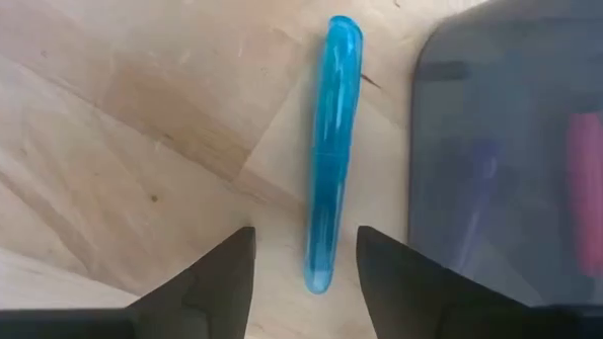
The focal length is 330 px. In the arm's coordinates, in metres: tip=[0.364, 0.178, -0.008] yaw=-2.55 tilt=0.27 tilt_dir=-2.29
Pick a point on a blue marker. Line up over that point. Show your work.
Blue marker: pixel (332, 152)
Spot straight below the gripper: (307, 239)
Offset right in the picture ≈ 0.006 m
Offset up in the picture ≈ 0.029 m
Picture right, in the arm's axes = (cos(yaw), sin(yaw)) = (cos(-2.55), sin(-2.55)) = (-0.830, -0.558)
Picture up, in the arm's axes = (-sin(yaw), cos(yaw)) = (0.558, -0.830)
Move = offset right * picture right + offset up * picture up = 0.006 * (-0.830, -0.558) + 0.029 * (0.558, -0.830) = (0.011, -0.027) m
Goal = tip + move = (0.364, 0.178) + (0.011, -0.027) = (0.375, 0.151) m
Distance to move = sqrt(0.011^2 + (-0.027)^2) = 0.029 m
Lined up before moving (within 0.02 m)? 0.029 >= 0.02, so no
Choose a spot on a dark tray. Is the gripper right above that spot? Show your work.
Dark tray: pixel (507, 142)
Spot straight below the gripper: (307, 239)
Offset right in the picture ≈ 0.072 m
Offset up in the picture ≈ 0.031 m
Picture right, in the arm's axes = (cos(yaw), sin(yaw)) = (cos(-2.55), sin(-2.55)) = (-0.830, -0.558)
Picture up, in the arm's axes = (-sin(yaw), cos(yaw)) = (0.558, -0.830)
Move = offset right * picture right + offset up * picture up = 0.072 * (-0.830, -0.558) + 0.031 * (0.558, -0.830) = (-0.042, -0.066) m
Goal = tip + move = (0.364, 0.178) + (-0.042, -0.066) = (0.322, 0.112) m
Distance to move = sqrt((-0.042)^2 + (-0.066)^2) = 0.078 m
Lined up (within 0.02 m)? 0.078 >= 0.02, so no
